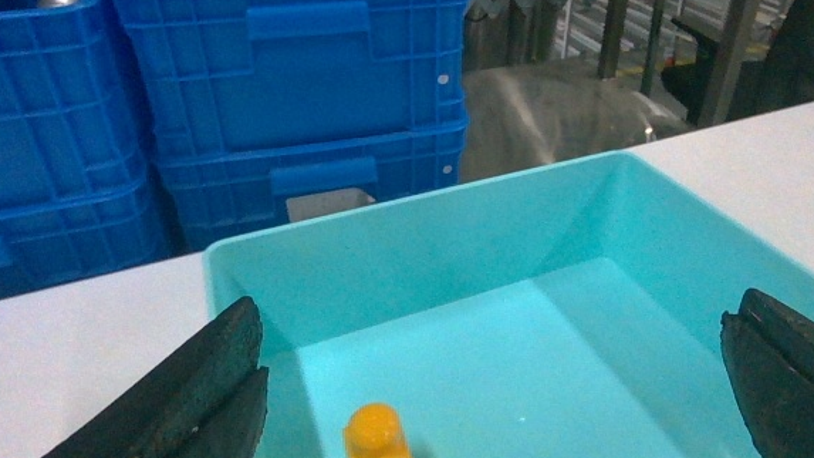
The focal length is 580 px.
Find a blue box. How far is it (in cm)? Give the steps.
Location: (254, 67)
Endpoints: (147, 86), (464, 13)
Span in the image = sqrt((464 - 147)^2 + (86 - 13)^2) = 325 px
True span: about 29.8 cm
Distance = focal length * true span / span in the image = 580 * 29.8 / 325 = 53.2 cm
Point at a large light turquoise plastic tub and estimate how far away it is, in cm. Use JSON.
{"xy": [532, 313], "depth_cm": 43.8}
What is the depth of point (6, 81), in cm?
42.1
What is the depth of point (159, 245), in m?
0.559
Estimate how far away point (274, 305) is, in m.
0.382
